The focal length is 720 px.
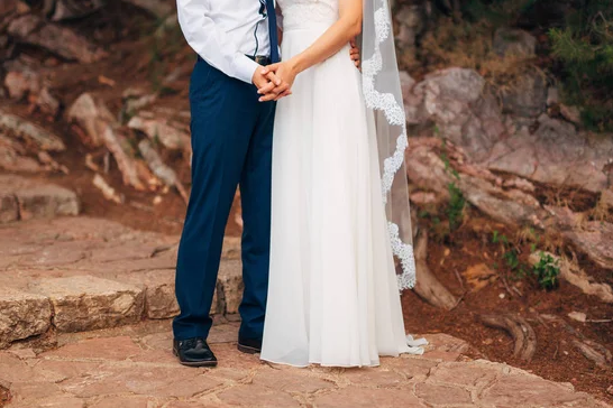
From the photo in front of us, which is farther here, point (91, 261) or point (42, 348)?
point (91, 261)

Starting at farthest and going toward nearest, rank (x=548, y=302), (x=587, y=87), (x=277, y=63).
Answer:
(x=587, y=87)
(x=548, y=302)
(x=277, y=63)

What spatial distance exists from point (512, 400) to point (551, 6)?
12.9ft

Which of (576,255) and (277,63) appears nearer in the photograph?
(277,63)

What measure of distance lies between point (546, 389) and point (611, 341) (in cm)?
103

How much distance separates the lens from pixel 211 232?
3.18 m

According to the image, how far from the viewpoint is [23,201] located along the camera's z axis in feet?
17.3

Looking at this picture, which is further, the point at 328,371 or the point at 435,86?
the point at 435,86

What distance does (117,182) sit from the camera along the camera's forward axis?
6279 mm

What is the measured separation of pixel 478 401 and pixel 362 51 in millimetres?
1641

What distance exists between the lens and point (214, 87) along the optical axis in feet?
10.2

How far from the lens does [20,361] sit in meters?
3.17

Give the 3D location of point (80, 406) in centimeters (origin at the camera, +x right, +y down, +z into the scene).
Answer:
(-85, 76, 268)

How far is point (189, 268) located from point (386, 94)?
121 centimetres

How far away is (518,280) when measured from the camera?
177 inches

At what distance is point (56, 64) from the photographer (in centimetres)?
752

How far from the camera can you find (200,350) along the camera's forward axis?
318 centimetres

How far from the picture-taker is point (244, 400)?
9.17ft

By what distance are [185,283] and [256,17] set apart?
1.22 m

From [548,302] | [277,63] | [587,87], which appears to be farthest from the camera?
[587,87]

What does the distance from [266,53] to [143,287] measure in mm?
1409

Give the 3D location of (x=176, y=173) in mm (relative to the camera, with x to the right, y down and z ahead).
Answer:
(-1112, -265, 6144)

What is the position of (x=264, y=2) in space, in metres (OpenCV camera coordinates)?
(-0.18, -0.88, 3.14)
